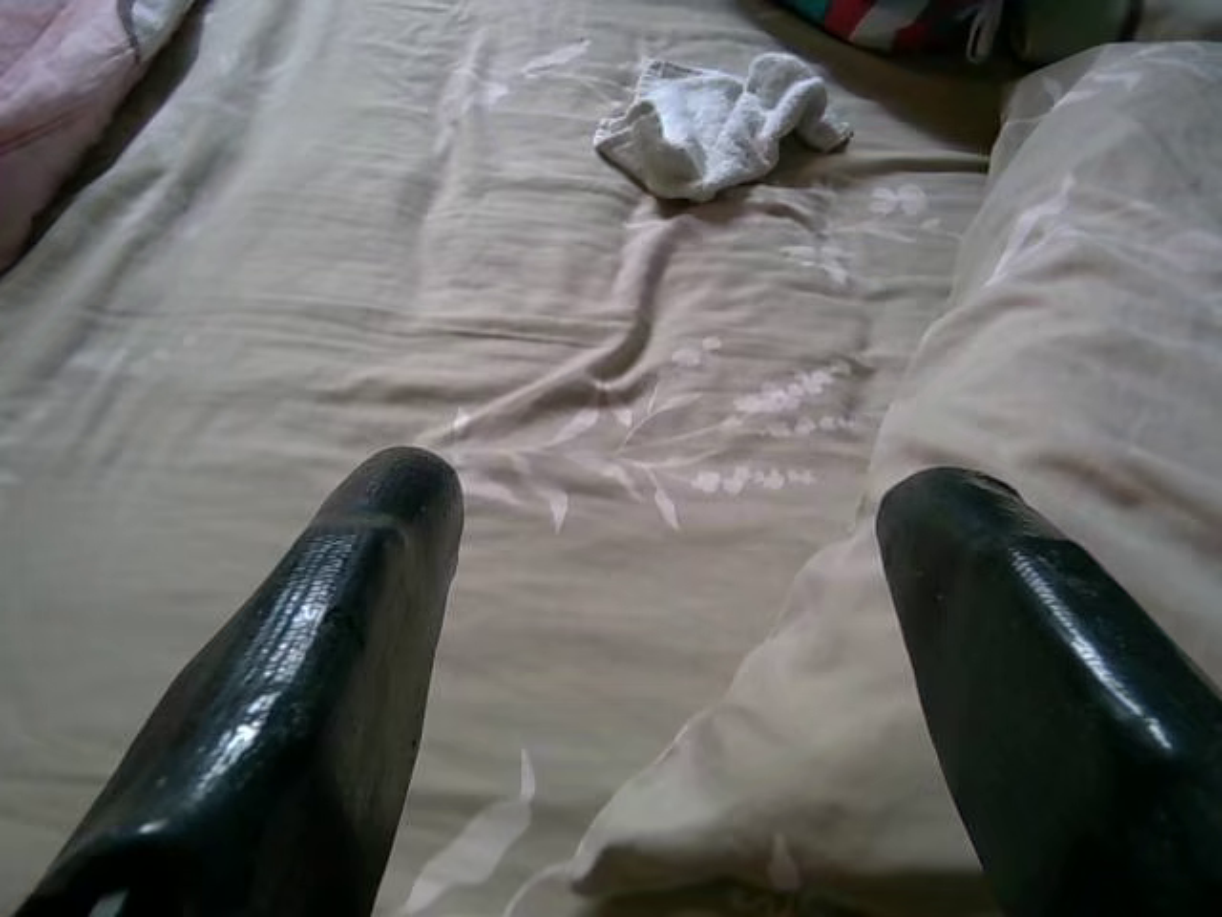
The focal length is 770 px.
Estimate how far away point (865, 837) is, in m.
0.223
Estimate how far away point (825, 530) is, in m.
0.392
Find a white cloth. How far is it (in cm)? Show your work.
Position in the image: (716, 127)
Opposite edges: (605, 160), (819, 76)
Size in the image = √((819 - 605)² + (160 - 76)²) = 230 px
Actual size ≈ 17.3 cm
Distance from the camera = focal length · actual size / size in the image = 770 · 17.3 / 230 = 57.9 cm
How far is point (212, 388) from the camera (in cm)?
41.8
